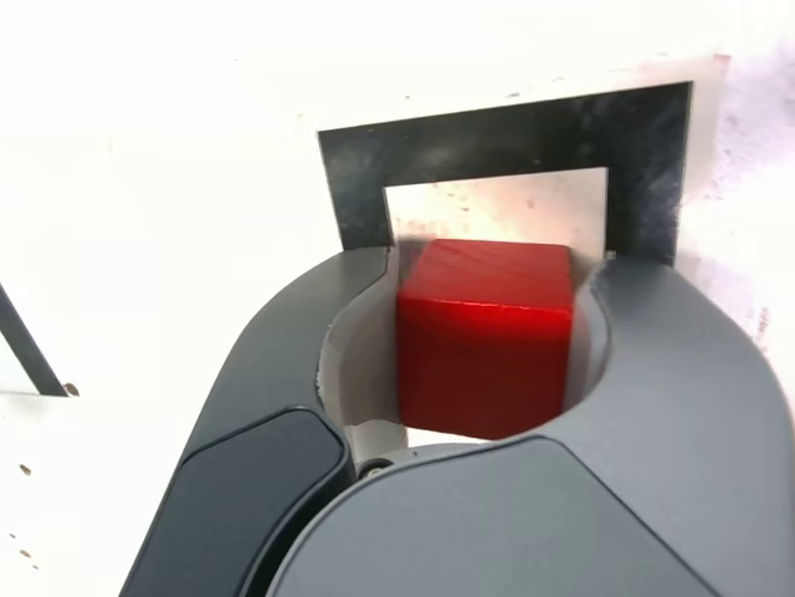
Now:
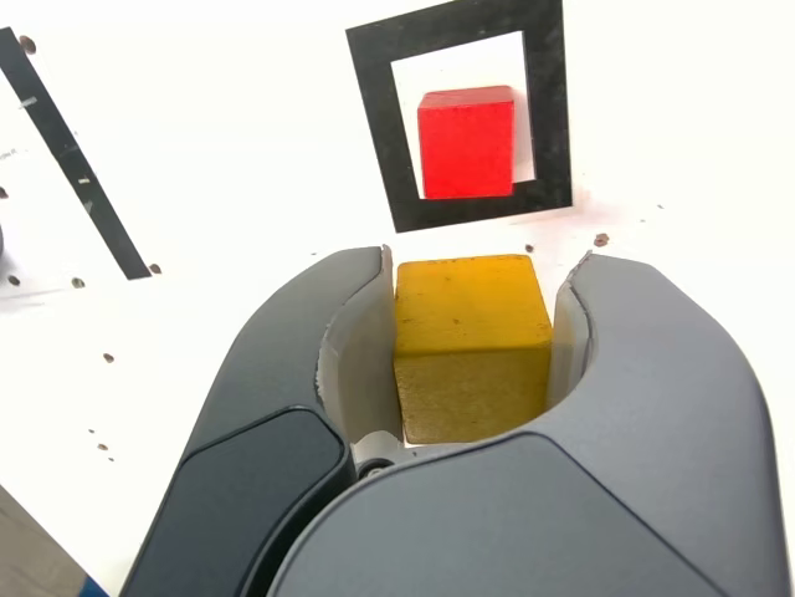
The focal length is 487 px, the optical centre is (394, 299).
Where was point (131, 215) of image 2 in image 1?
[39, 325]
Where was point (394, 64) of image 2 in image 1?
[391, 190]
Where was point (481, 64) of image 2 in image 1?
[531, 208]
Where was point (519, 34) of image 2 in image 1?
[603, 171]
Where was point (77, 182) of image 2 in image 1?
out of view
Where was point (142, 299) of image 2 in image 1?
[59, 418]
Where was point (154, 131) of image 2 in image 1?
[61, 231]
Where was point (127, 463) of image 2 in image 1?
[52, 575]
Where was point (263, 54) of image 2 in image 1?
[199, 151]
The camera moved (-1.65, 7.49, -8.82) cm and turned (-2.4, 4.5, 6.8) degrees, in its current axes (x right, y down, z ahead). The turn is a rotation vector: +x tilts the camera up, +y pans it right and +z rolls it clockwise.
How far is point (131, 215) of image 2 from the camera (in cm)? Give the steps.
Same point in image 1: (39, 325)
Lens distortion: small
With the camera's turn undone = (39, 325) rotated by (2.4, -4.5, -6.8) degrees = (-17, 352)
Disparity in x = -17 − 131 = -148 px
Pixels from centre = -17 − 394 = -411 px
Depth = (focal length × move right − pixels from centre × move ahead) ÷ disparity = (487 × (-1.65) − (-411) × (-8.82)) ÷ (-148) = (-803.55 − 3625.02) ÷ (-148) = -4428.57 ÷ (-148) = 29.9 cm
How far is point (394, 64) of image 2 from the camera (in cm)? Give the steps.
Same point in image 1: (391, 190)
Lens distortion: small
With the camera's turn undone = (391, 190) rotated by (2.4, -4.5, -6.8) degrees = (338, 171)
Disparity in y = 171 − 64 = 107 px
Pixels from centre = 171 − 299 = -128 px
Depth = (focal length × move down − pixels from centre × move ahead) ÷ disparity = (487 × 7.49 − (-128) × (-8.82)) ÷ 107 = (3647.63 − 1128.96) ÷ 107 = 2518.67 ÷ 107 = 23.5 cm
